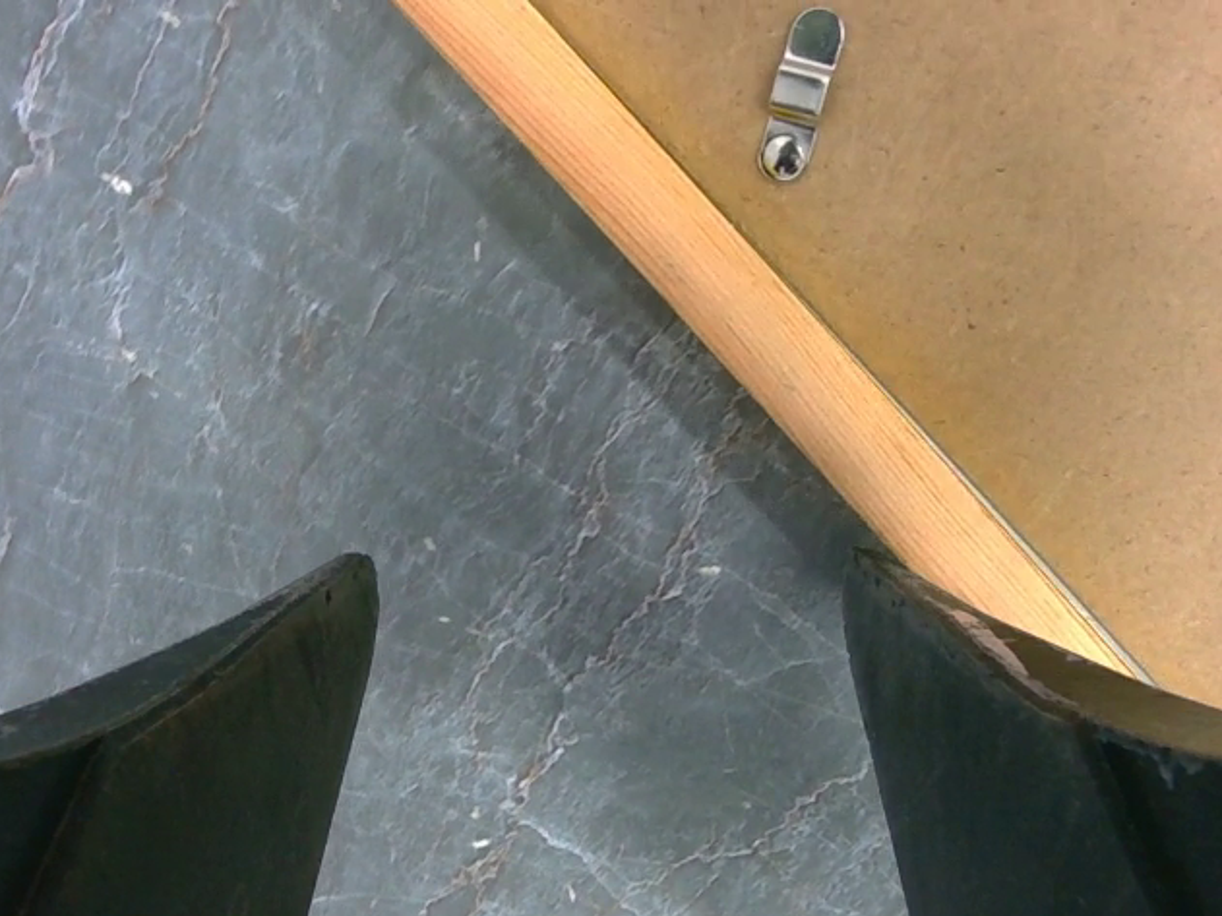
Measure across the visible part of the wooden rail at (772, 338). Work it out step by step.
Real span ≈ 1.6 cm
Edges: (733, 375), (806, 308)
Span in the image = √((806 − 733)² + (375 − 308)²) = 99 px
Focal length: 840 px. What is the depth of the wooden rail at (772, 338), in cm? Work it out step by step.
Depth = focal length × real span ÷ span in the image = 840 × 1.6 ÷ 99 = 13.6 cm
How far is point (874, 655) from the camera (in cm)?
13.1
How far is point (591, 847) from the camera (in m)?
0.173
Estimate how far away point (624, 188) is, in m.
0.132
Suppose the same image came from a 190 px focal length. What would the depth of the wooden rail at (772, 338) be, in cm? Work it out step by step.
Depth = focal length × real span ÷ span in the image = 190 × 1.6 ÷ 99 = 3.1 cm
